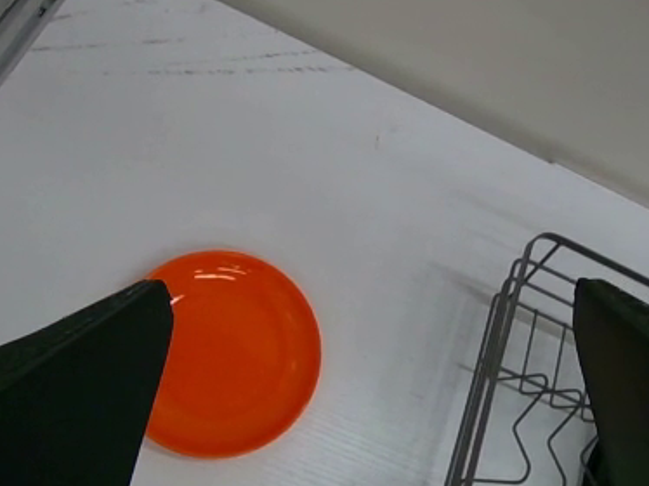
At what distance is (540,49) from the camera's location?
1.842 ft

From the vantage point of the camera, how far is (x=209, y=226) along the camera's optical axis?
1.816 ft

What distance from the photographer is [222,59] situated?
61.1 cm

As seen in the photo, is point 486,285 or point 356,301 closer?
point 356,301

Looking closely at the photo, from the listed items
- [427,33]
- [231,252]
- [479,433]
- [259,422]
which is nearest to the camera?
[479,433]

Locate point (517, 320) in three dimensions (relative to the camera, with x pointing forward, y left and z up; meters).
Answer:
(0.597, -0.174, -0.069)

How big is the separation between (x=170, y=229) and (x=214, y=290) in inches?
2.35

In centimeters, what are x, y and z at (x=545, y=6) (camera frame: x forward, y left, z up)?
(52.2, -17.7, 19.0)

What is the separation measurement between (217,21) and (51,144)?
0.187 meters

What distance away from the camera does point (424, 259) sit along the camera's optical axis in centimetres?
59.4

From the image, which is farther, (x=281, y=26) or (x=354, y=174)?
(x=281, y=26)

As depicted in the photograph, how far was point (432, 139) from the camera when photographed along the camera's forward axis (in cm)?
64.1

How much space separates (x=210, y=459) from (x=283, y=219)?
0.195 meters

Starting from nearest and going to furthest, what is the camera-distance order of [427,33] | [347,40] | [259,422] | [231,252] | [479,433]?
[479,433], [259,422], [231,252], [427,33], [347,40]

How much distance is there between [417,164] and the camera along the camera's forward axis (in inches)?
24.66

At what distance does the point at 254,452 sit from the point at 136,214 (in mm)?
201

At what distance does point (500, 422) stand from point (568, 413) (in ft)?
0.219

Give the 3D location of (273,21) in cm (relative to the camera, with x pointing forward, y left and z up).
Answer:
(64.4, 4.8, 21.0)

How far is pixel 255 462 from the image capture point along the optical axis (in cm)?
50.1

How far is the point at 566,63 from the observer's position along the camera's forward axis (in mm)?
565

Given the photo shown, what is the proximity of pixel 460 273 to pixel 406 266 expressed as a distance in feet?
0.169

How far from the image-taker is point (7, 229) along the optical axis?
51.3 centimetres

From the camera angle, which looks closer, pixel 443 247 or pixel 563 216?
pixel 443 247
